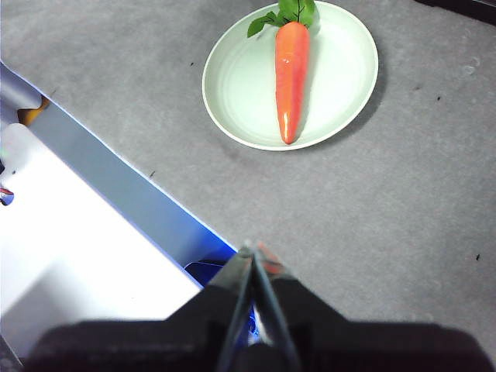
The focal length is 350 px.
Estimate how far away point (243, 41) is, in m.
0.45
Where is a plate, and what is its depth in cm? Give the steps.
Location: (238, 81)
Endpoints: (202, 81), (377, 71)
Span in pixels = √((377 − 202)² + (81 − 71)²) = 175 px
Actual span ≈ 20.2 cm
Depth = focal length × actual span ÷ span in pixels = 350 × 20.2 ÷ 175 = 40.4 cm
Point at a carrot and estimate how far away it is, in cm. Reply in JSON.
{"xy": [293, 18], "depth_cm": 41.1}
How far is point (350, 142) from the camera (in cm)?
37.5
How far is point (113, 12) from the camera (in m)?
0.53
